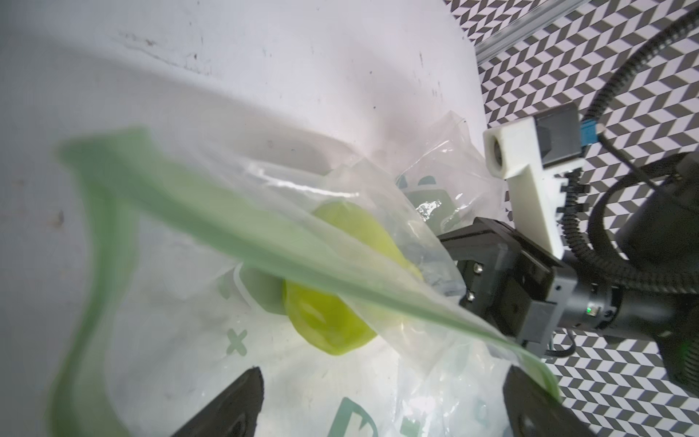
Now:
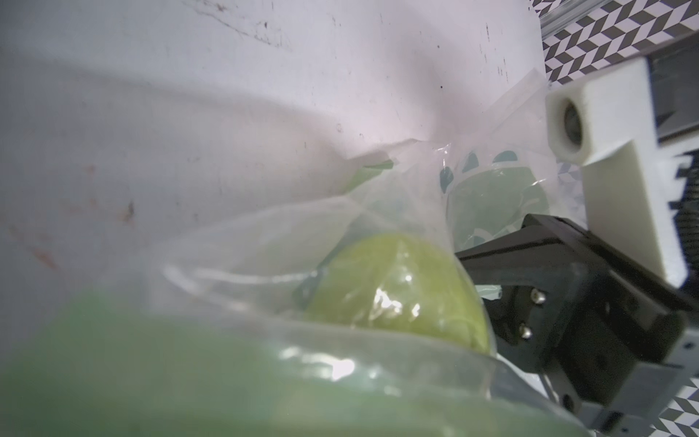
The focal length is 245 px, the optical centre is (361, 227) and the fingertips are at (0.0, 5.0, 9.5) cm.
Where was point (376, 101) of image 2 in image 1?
[308, 121]
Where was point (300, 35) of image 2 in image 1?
[230, 65]
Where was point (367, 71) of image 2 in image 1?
[299, 95]
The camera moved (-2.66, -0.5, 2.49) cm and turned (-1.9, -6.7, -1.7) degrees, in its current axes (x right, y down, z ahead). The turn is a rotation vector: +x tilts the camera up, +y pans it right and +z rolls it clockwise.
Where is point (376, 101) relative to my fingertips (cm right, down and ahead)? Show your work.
In image 1: (308, 121)
Lens distortion: small
Without the rotation = (308, 121) rotated by (1.9, 6.7, 1.7) degrees = (340, 112)
Parallax in x = 340 − 376 = -36 px
Pixels from centre = 340 − 361 = -21 px
Depth = (focal length × move right − pixels from centre × move ahead) / parallax = (245 × (-2.66) − (-21) × 2.49) / (-36) = (-651.7 − (-52.29)) / (-36) = -599.41 / (-36) = 16.7 cm
Right of the camera ≈ 1.0 cm
Down from the camera ≈ -8.1 cm
From the fingertips = (right, down, depth) − fingertips = (1.0, -8.1, 16.7) − (0.0, 5.0, 9.5) = (1.0, -13.1, 7.2) cm
Would the fingertips close on that exact spot? no
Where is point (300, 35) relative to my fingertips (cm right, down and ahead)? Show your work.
In image 1: (230, 65)
Lens distortion: small
Without the rotation = (230, 65) rotated by (1.9, 6.7, 1.7) degrees = (267, 59)
Parallax in x = 267 − 300 = -33 px
Pixels from centre = 267 − 361 = -94 px
Depth = (focal length × move right − pixels from centre × move ahead) / parallax = (245 × (-2.66) − (-94) × 2.49) / (-33) = (-651.7 − (-234.06)) / (-33) = -417.64 / (-33) = 12.7 cm
Right of the camera ≈ -3.2 cm
Down from the camera ≈ -9.3 cm
From the fingertips = (right, down, depth) − fingertips = (-3.2, -9.3, 12.7) − (0.0, 5.0, 9.5) = (-3.2, -14.3, 3.2) cm
Would the fingertips close on that exact spot? no
